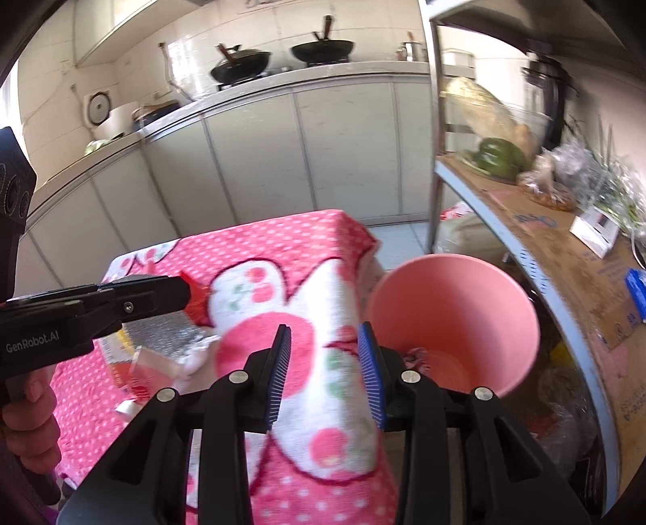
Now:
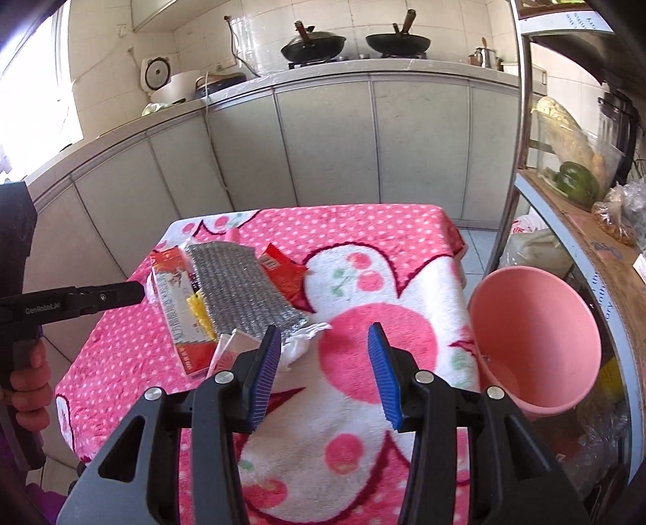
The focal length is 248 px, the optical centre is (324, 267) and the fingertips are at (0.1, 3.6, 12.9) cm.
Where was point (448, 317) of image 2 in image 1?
[329, 319]
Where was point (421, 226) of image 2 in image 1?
[316, 232]
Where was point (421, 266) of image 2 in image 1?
[310, 272]
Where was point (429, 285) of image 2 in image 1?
[316, 289]
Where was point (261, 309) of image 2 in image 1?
[166, 329]
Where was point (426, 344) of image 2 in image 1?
[308, 347]
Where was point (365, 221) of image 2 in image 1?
[266, 236]
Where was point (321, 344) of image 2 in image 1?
[218, 354]
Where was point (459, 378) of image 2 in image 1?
[335, 378]
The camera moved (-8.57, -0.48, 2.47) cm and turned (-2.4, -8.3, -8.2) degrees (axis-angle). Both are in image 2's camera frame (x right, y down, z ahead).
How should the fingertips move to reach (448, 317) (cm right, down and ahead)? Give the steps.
Match in image 1: (329, 319)
Lens distortion: too large to triangulate
Estimated depth ~ 20.9 cm
Right of the camera ~ 11.7 cm
Down from the camera ~ 4.7 cm
Offset = (right, down, depth) - fingertips = (11.7, 4.7, 20.9) - (0.1, 3.6, 12.9) = (11.6, 1.1, 8.0) cm
If I closed now, would that point be between the fingertips? no
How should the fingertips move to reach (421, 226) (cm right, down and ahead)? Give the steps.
Match in image 1: (316, 232)
Lens distortion: too large to triangulate
Estimated depth ~ 32.5 cm
Right of the camera ~ 13.5 cm
Down from the camera ~ -5.7 cm
Offset = (right, down, depth) - fingertips = (13.5, -5.7, 32.5) - (0.1, 3.6, 12.9) = (13.4, -9.3, 19.6) cm
If I closed now, would that point be between the fingertips? no
